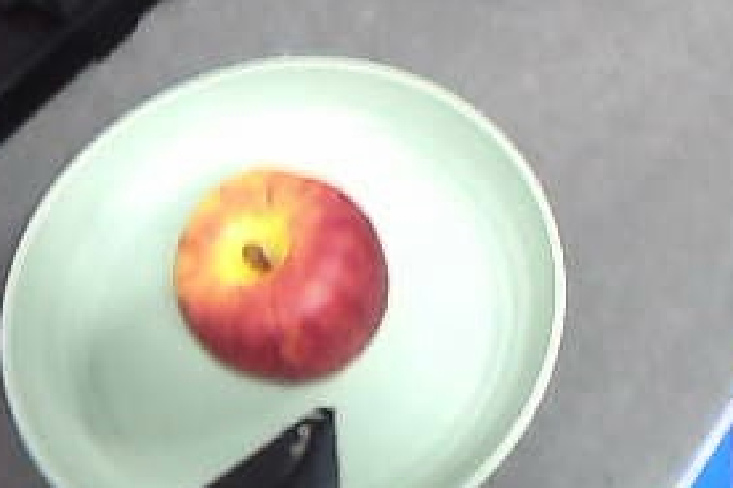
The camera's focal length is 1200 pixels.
the apple physical width = 71 millimeters
3D distance between the plate seen at column 131, row 420 and the apple seen at column 280, row 255 = 98 millimeters
